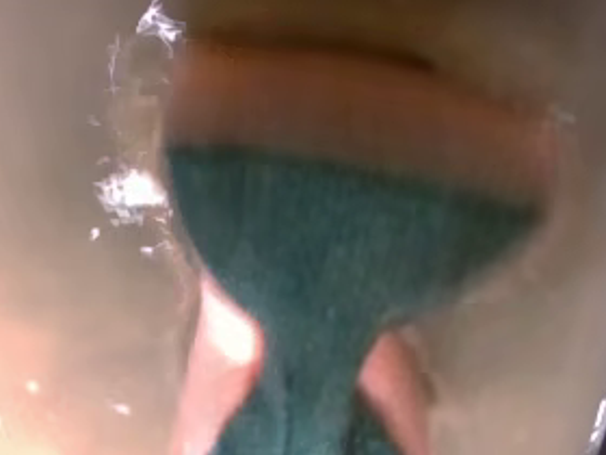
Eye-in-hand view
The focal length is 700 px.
Please report the distance between the lens and point column 336, row 66.
(A) 70.8 cm
(B) 10.4 cm
(C) 19.7 cm
(D) 37.4 cm

(B)

What's the range from the camera to point column 117, row 196?
(A) 1.7 cm
(B) 6.4 cm
(C) 12.5 cm
(D) 3.3 cm

(C)

In three-dimensional space, how far apart are point column 336, row 66 and point column 479, row 395?
(A) 29.7 cm
(B) 13.1 cm
(C) 19.8 cm
(D) 8.7 cm

(D)

Which has more distance from the camera: point column 405, row 339 or point column 572, row 174?
(A) point column 405, row 339
(B) point column 572, row 174

(A)

what is distance of point column 479, row 395 to the camera
(A) 30.3 cm
(B) 15.6 cm

(B)

Tell me how far into the scene point column 63, row 362 sits, measured from the camera.
(A) 15.8 cm
(B) 32.7 cm

(A)

Estimate, in the real 3D scene, the distance from point column 117, row 196 to point column 141, row 417.
(A) 6.9 cm
(B) 4.8 cm
(C) 3.3 cm

(A)

How far is point column 63, row 362 from point column 405, row 339?
(A) 26.9 cm
(B) 7.8 cm
(C) 14.5 cm

(B)

